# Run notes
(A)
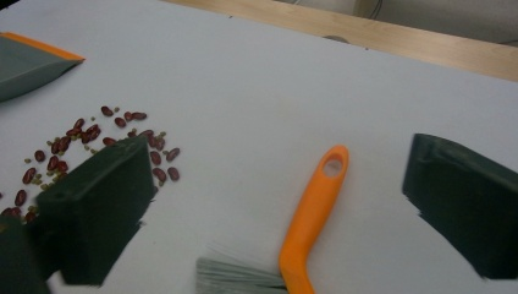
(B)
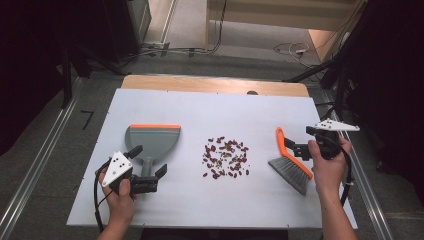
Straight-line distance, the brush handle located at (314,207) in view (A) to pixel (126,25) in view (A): 15.7 inches.
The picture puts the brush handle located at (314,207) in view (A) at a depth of 7.9 inches.
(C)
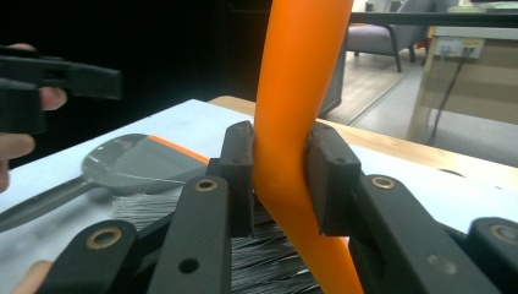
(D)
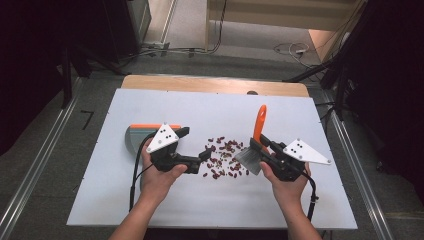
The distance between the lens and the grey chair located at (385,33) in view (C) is 119.5 inches.
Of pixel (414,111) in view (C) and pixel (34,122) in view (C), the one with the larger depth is pixel (414,111) in view (C).
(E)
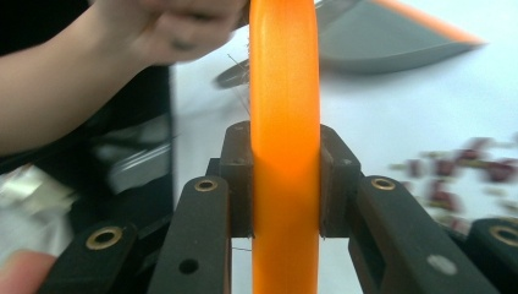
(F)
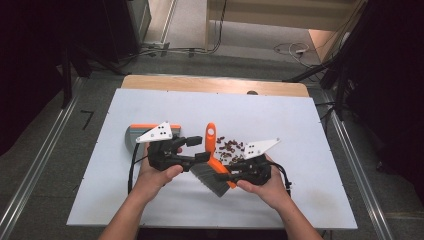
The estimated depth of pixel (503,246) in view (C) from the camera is 2.1 inches.
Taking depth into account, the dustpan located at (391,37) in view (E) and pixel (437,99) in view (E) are 4.3 inches apart.
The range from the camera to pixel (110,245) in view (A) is 2.6 inches.
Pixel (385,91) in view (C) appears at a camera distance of 100.3 inches.
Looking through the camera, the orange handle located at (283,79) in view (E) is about 3.0 inches away.
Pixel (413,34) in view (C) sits 128.5 inches from the camera.
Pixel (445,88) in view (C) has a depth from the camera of 50.9 inches.
